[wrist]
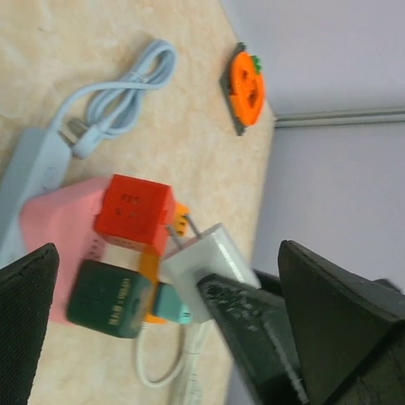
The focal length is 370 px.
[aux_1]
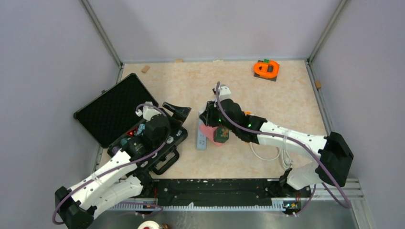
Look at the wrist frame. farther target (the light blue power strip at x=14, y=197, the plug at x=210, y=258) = light blue power strip
